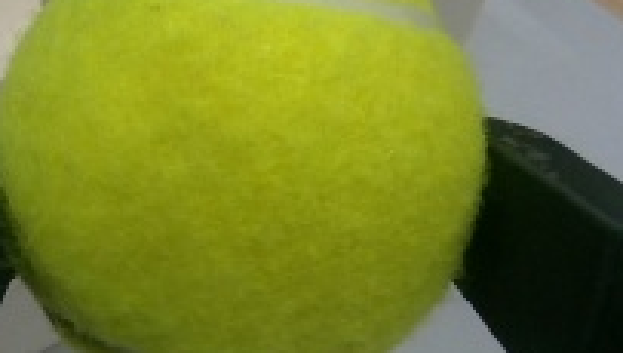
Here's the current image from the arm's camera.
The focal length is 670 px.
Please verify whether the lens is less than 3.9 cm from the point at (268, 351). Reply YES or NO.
NO.
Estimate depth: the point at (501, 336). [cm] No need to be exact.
10
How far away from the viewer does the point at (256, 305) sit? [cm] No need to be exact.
8
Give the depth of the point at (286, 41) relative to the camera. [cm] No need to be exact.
7
